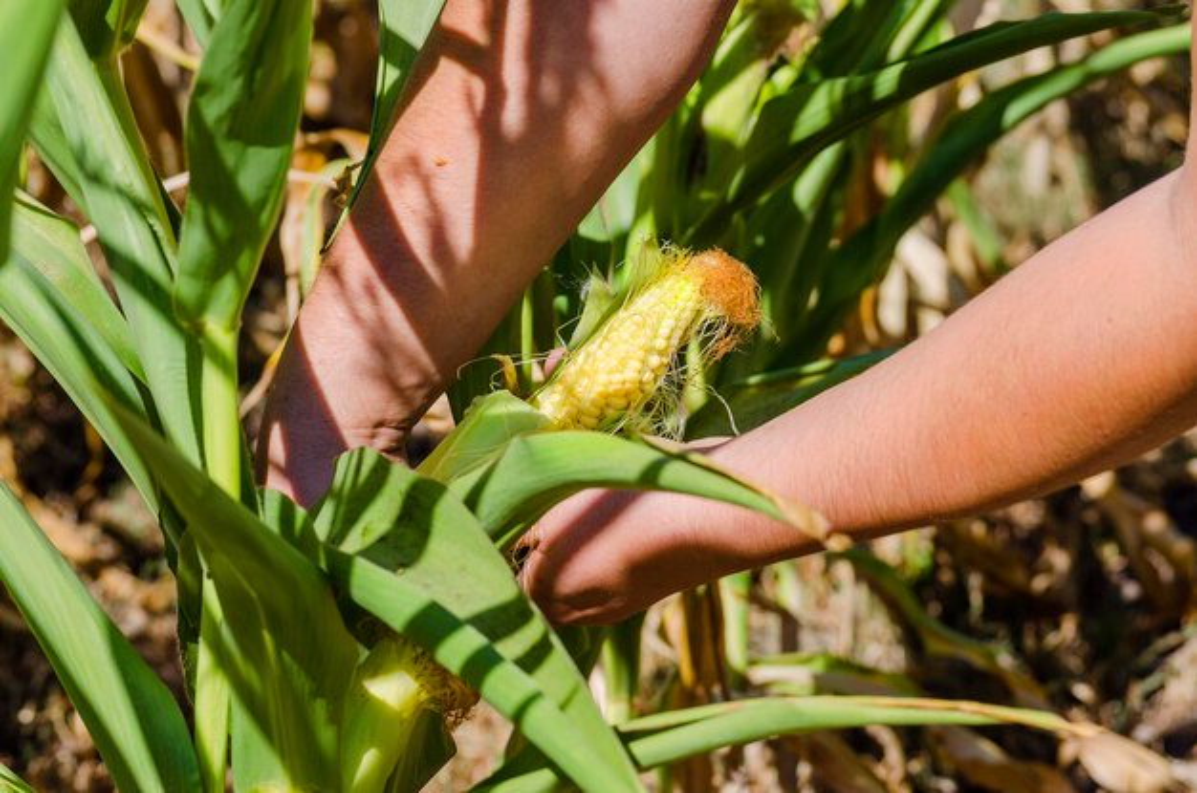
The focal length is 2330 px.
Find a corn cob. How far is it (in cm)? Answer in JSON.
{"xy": [652, 341], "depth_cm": 128.7}
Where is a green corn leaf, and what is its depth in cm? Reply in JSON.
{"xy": [876, 96], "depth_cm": 152.5}
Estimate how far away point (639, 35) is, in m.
1.220
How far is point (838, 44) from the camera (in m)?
1.716
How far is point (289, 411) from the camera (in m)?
1.275
